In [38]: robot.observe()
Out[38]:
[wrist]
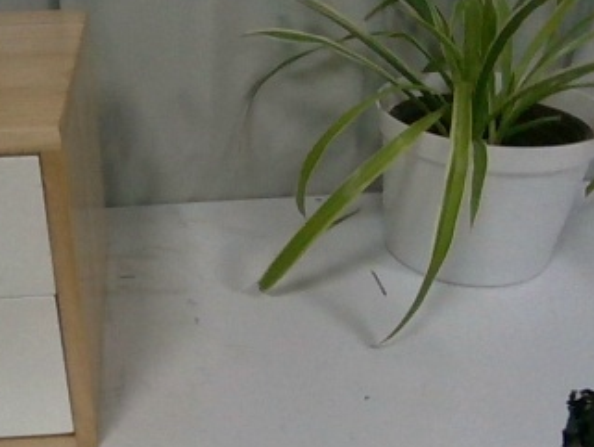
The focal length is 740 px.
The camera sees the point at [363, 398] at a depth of 50 centimeters.
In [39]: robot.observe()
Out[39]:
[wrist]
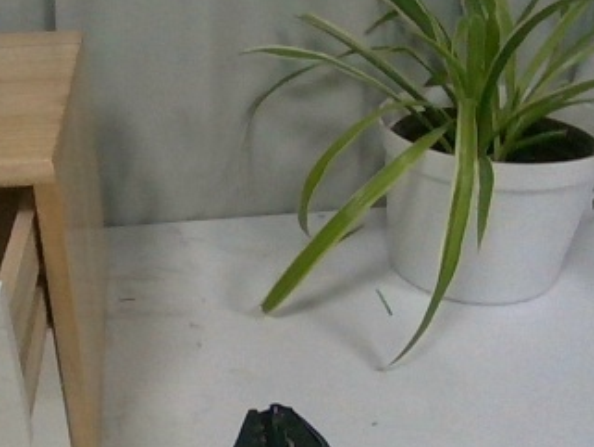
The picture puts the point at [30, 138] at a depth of 34 centimeters.
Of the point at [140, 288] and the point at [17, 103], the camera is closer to the point at [17, 103].
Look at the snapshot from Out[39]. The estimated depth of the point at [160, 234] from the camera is 68 centimeters.
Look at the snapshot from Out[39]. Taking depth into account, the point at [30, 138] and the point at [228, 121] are 31 centimeters apart.
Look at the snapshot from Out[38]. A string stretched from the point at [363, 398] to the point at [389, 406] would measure 2 centimeters.
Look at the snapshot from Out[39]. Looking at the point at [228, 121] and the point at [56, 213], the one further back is the point at [228, 121].
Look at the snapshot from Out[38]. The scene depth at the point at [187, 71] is 63 centimeters.
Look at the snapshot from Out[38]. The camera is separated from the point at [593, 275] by 64 centimeters.
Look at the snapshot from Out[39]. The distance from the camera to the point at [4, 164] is 32 centimeters.
